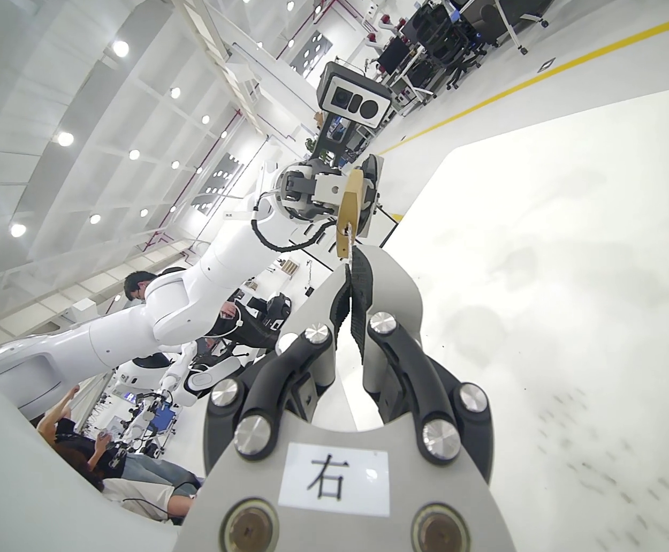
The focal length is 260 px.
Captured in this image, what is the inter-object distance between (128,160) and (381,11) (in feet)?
19.329

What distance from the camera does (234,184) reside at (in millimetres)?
6123

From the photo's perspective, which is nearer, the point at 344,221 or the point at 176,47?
the point at 344,221

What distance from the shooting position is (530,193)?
35.6 centimetres

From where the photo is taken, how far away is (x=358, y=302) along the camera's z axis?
0.109m

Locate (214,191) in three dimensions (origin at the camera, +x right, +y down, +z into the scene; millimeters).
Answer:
(-2917, -2071, 6124)

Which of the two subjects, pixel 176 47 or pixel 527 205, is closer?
pixel 527 205

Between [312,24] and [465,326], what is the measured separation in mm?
7747

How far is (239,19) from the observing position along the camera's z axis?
4109 mm

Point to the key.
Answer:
(349, 235)

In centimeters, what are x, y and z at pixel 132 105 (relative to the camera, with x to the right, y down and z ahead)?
(-311.8, -261.8, 360.5)

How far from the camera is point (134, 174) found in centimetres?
463.1

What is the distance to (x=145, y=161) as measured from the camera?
466.8 cm

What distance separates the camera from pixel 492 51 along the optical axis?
10.228 feet

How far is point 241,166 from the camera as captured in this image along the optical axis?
6.051 meters

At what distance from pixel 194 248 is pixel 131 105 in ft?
10.893

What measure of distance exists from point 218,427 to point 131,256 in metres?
7.704

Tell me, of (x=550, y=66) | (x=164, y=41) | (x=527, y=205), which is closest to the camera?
(x=527, y=205)
